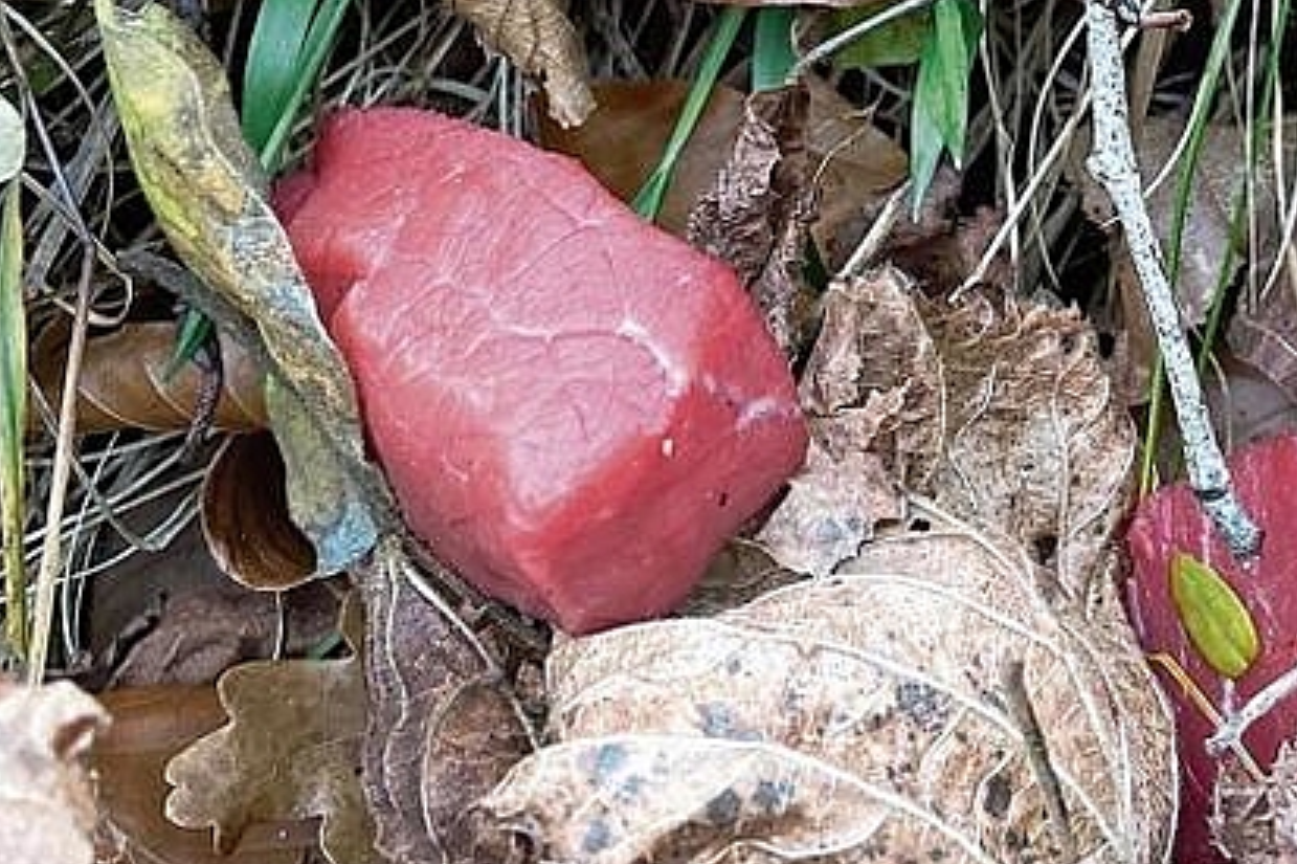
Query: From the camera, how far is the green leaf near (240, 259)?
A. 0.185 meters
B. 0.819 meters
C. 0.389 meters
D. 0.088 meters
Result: C
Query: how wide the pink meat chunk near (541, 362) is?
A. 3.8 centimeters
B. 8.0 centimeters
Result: A
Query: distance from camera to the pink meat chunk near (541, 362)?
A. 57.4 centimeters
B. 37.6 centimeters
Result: B
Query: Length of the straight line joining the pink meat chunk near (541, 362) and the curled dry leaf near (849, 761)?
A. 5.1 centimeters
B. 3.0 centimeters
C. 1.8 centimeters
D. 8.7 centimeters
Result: A
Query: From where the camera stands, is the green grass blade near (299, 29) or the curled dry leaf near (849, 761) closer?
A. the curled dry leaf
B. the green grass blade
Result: A
